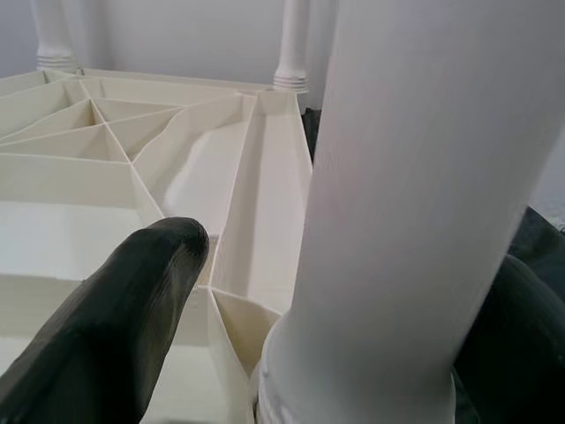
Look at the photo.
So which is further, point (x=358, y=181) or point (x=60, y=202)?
Point (x=60, y=202) is farther.
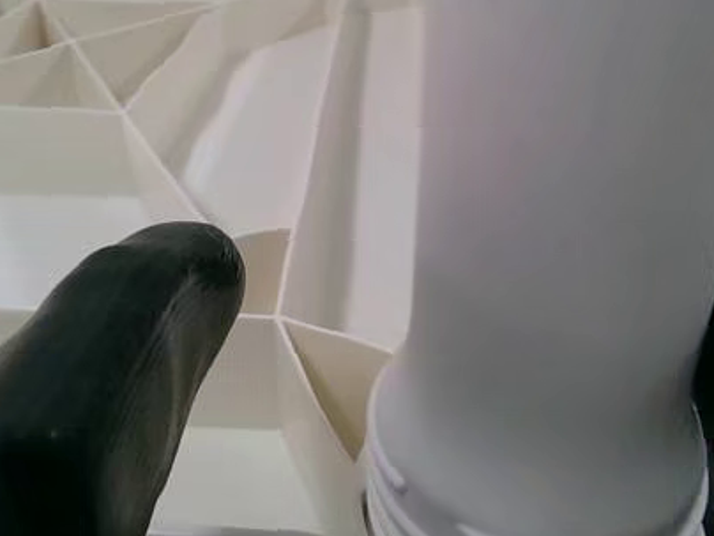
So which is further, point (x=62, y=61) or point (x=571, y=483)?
Point (x=62, y=61) is farther.
